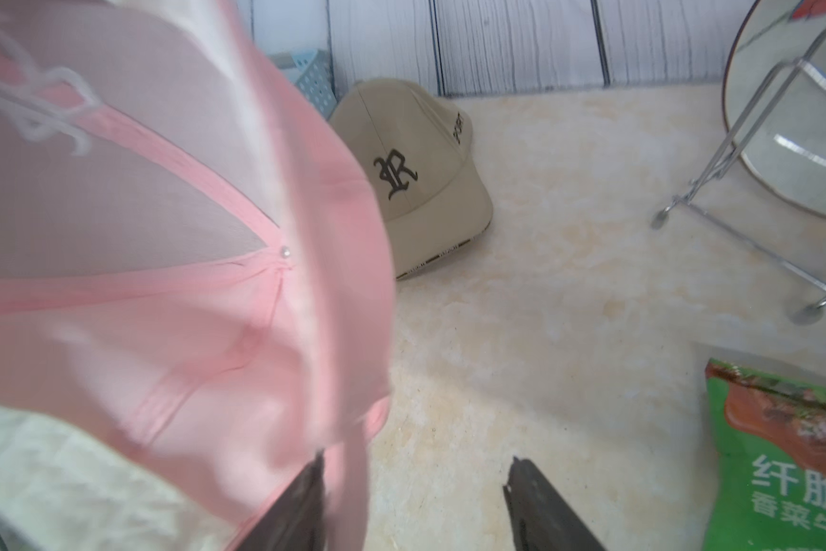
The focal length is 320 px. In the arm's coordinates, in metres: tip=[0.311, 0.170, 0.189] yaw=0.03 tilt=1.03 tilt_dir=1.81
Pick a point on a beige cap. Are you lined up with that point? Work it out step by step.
Beige cap: pixel (405, 132)
Where the gripper would land if lowered vertically: (496, 479)
Error right in the image ≈ -0.051 m
Error up in the image ≈ 0.289 m
Image right, in the arm's axes = (cos(yaw), sin(yaw)) = (cos(0.03), sin(0.03)) = (1.000, 0.030)
Image up, in the arm's axes = (-sin(yaw), cos(yaw)) = (-0.030, 1.000)
Move = error right × image right + error up × image up = -0.051 × (1.000, 0.030) + 0.289 × (-0.030, 1.000) = (-0.060, 0.287) m
Target = tip + move = (0.311, 0.170) + (-0.060, 0.287) = (0.251, 0.457) m
Distance to move = √((-0.060)² + 0.287²) = 0.293 m
Lined up (within 0.02 m)? 0.293 ≥ 0.02, so no
